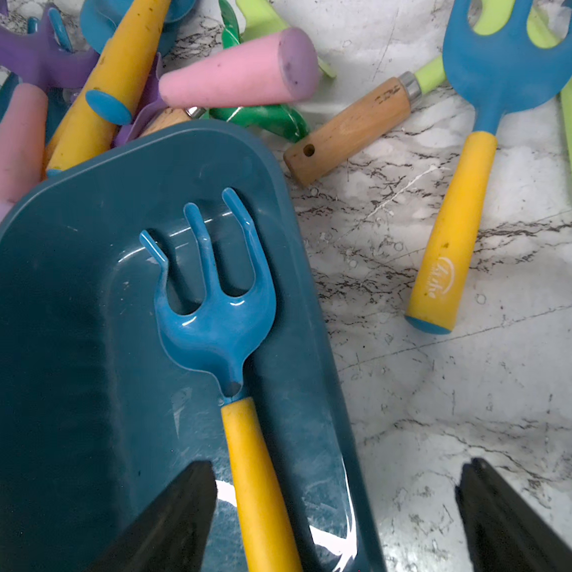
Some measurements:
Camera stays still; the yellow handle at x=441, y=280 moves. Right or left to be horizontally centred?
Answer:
Left
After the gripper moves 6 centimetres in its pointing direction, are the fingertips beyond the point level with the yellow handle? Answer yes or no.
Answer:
No
